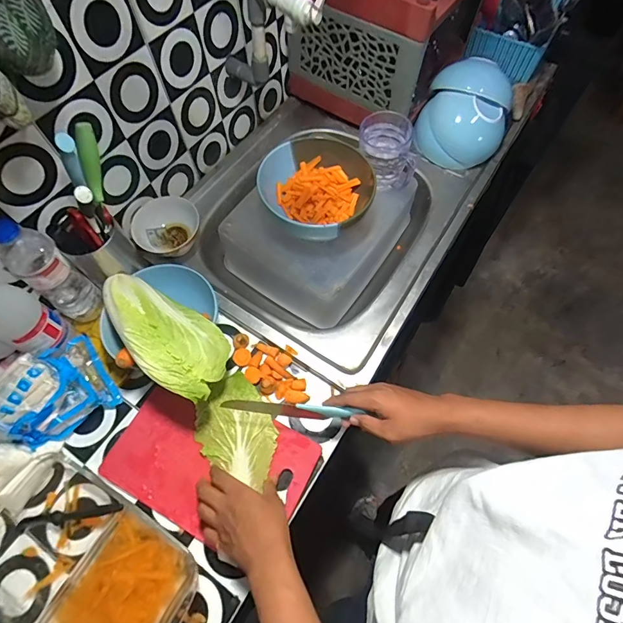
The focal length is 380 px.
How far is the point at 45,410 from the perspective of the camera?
558 mm

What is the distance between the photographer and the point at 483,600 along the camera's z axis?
279mm

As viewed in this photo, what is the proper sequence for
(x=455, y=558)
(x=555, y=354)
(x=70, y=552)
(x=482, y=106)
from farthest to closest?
1. (x=555, y=354)
2. (x=482, y=106)
3. (x=70, y=552)
4. (x=455, y=558)

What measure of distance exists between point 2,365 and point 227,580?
467 millimetres

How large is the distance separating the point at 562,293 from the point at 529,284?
0.146m

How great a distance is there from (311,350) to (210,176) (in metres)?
0.445

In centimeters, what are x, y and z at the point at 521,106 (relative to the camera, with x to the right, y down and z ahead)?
(48.8, -47.8, 85.7)

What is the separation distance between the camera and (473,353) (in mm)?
1537

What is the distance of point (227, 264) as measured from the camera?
2.624 ft

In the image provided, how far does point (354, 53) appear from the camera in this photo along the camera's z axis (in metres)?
0.711

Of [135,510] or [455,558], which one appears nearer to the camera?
[455,558]

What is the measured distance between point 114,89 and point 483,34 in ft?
2.735

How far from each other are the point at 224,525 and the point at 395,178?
638 mm

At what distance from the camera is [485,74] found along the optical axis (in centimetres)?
76.0

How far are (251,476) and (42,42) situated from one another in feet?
1.917

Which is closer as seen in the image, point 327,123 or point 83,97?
point 83,97

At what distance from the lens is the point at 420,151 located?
0.837 m

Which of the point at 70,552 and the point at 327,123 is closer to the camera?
the point at 70,552

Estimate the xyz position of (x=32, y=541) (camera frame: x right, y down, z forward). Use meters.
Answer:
(-0.384, 0.315, 0.558)

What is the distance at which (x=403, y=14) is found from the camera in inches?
23.78

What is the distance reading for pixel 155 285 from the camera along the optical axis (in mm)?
658

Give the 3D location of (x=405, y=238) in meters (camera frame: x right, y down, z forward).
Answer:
(0.211, -0.164, 0.847)

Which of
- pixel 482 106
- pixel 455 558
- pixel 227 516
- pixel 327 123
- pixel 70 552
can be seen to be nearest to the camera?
pixel 455 558
